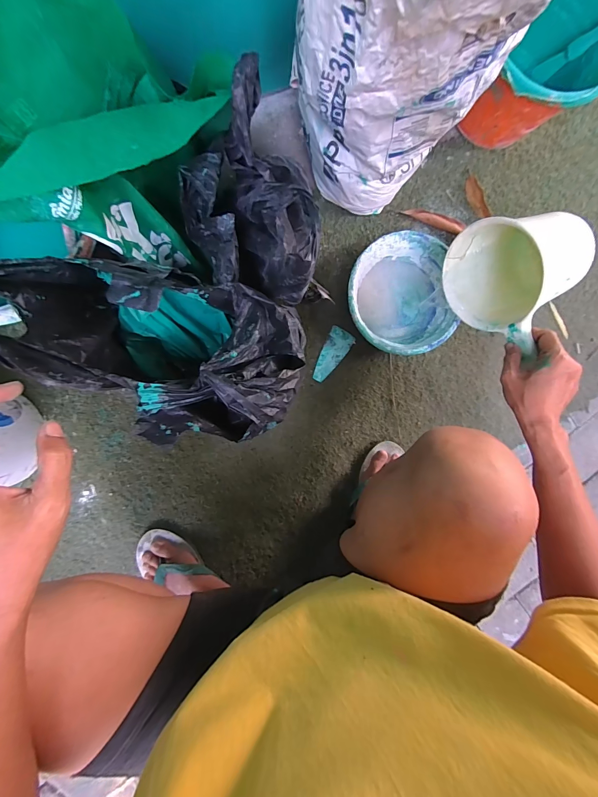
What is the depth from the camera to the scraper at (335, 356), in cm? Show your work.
Opposite edges: (345, 330), (319, 382)
True size across the view ~ 10.8 cm
Size in pixels = sqrt((345 - 319)**2 + (382 - 330)**2) = 58 px
Focal length ~ 320 px
Distance from the camera = focal length * true size / size in pixels = 320 * 10.8 / 58 = 59.6 cm
